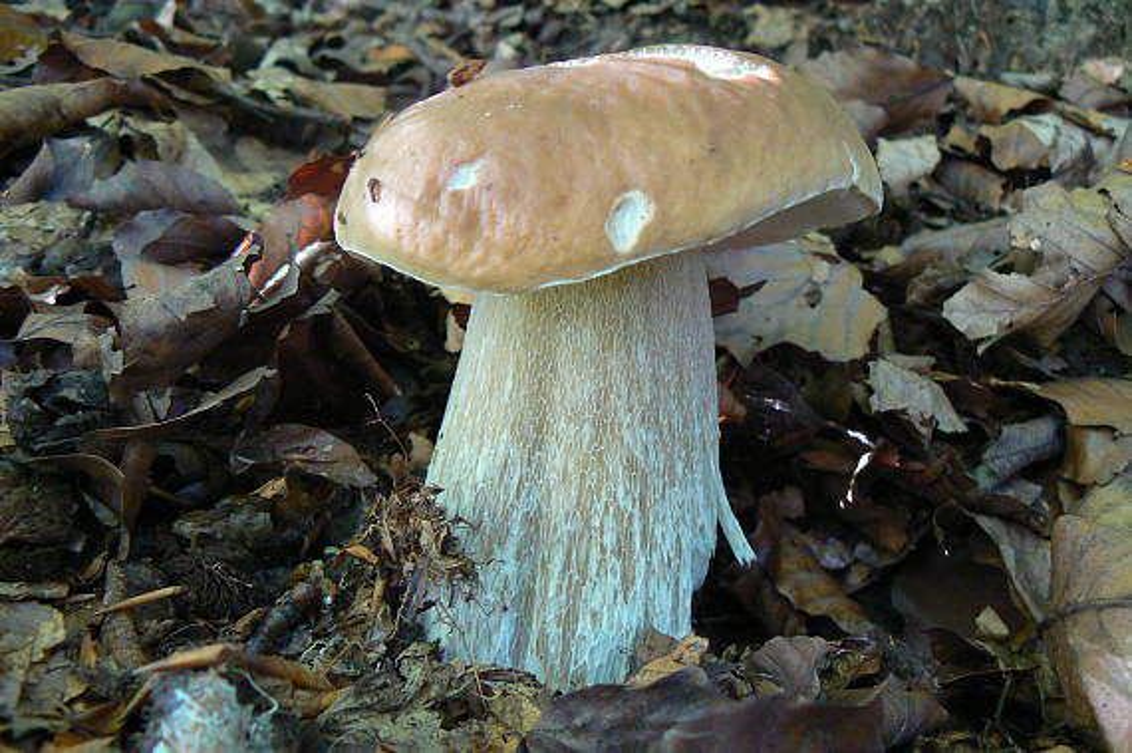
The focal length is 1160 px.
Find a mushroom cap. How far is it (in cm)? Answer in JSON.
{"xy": [602, 169], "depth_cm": 22.0}
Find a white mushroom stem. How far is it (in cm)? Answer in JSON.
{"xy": [582, 471], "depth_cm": 26.3}
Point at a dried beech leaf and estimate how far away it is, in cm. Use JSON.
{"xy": [795, 302], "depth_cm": 35.9}
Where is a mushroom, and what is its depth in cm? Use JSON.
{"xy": [592, 320], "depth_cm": 26.0}
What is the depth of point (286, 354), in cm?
31.0
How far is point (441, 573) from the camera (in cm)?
26.1
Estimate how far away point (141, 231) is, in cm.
33.5
